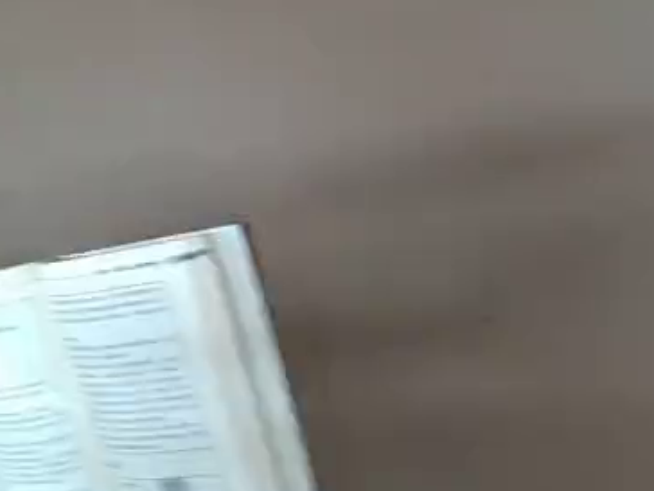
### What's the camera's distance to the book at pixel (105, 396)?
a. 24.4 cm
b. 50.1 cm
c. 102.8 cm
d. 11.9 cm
b. 50.1 cm

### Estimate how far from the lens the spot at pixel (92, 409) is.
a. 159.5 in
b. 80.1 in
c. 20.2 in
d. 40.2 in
c. 20.2 in

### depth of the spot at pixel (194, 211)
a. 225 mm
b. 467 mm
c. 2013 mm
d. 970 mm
b. 467 mm

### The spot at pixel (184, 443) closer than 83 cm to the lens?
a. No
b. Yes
b. Yes

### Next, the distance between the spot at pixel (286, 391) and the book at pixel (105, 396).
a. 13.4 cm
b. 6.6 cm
a. 13.4 cm

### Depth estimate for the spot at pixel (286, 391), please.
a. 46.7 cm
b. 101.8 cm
a. 46.7 cm

